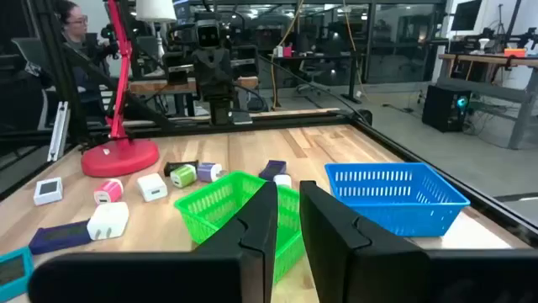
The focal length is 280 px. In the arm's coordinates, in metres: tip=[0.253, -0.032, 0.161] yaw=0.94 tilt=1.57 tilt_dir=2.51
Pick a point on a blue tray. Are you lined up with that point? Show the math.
Blue tray: pixel (397, 193)
Going straight down, the gripper lands: below the image
Offset right in the image ≈ 0.181 m
Offset up in the image ≈ 0.273 m
Image right, in the arm's axes = (cos(yaw), sin(yaw)) = (cos(0.94), sin(0.94)) = (0.590, 0.808)
Image up, in the arm's axes = (-sin(yaw), cos(yaw)) = (-0.808, 0.590)
Move = offset right × image right + offset up × image up = 0.181 × (0.590, 0.808) + 0.273 × (-0.808, 0.590) = (-0.114, 0.307) m
Goal = tip + move = (0.253, -0.032) + (-0.114, 0.307) = (0.139, 0.275) m
Length of the move = √((-0.114)² + 0.307²) = 0.327 m
Lined up (within 0.02 m)? 0.327 ≥ 0.02, so no
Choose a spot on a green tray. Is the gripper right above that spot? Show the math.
Green tray: pixel (208, 207)
Going straight down, the gripper lands: below the image
Offset right in the image ≈ -0.096 m
Offset up in the image ≈ 0.217 m
Image right, in the arm's axes = (cos(yaw), sin(yaw)) = (cos(0.94), sin(0.94)) = (0.590, 0.808)
Image up, in the arm's axes = (-sin(yaw), cos(yaw)) = (-0.808, 0.590)
Move = offset right × image right + offset up × image up = -0.096 × (0.590, 0.808) + 0.217 × (-0.808, 0.590) = (-0.232, 0.050) m
Goal = tip + move = (0.253, -0.032) + (-0.232, 0.050) = (0.021, 0.018) m
Length of the move = √((-0.232)² + 0.050²) = 0.237 m
Lined up (within 0.02 m)? 0.237 ≥ 0.02, so no
